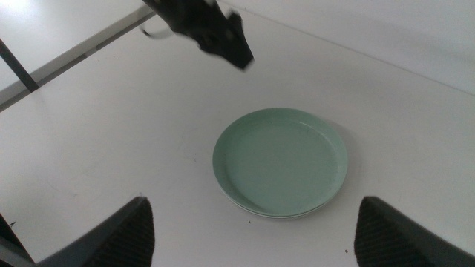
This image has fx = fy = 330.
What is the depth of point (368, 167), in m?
0.473
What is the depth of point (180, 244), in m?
0.424
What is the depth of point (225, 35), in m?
0.332
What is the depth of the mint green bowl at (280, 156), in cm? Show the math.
Real span ≈ 18.7 cm
Edges: (213, 163), (346, 163)
Span in the image = 346 - 213 = 133 px
Distance from the camera = focal length · real span / span in the image = 330 · 18.7 / 133 = 46.4 cm
